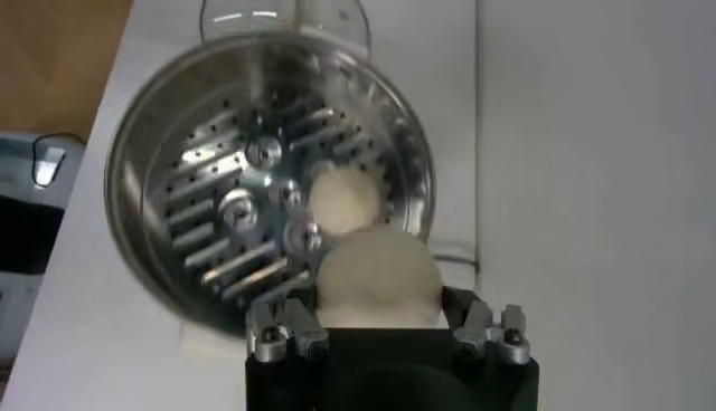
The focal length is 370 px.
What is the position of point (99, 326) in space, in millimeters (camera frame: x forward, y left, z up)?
(465, 337, -153)

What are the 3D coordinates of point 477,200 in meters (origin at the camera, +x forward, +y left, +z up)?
(0.621, -0.195, 0.011)

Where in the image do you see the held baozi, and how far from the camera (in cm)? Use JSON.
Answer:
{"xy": [377, 279], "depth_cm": 23.0}

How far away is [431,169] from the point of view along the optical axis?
36.8 centimetres

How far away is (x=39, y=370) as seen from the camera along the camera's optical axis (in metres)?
0.441

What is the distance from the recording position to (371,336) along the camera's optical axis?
16.2 cm

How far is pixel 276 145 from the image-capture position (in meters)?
0.417

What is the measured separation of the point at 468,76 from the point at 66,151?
1.080 metres

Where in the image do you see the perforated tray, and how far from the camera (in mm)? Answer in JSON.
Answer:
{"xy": [225, 211], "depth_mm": 390}

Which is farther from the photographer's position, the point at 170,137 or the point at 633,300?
the point at 170,137

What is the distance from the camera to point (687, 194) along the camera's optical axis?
29.4 cm

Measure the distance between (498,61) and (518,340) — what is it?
59.6 cm

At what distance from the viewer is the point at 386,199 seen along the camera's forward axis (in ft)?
1.318

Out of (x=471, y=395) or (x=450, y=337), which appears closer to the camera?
(x=471, y=395)

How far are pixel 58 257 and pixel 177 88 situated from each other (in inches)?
12.00

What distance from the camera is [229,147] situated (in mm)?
407

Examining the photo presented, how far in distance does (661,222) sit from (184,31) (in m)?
0.684

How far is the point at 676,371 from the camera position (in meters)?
0.281

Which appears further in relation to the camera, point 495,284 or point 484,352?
point 495,284
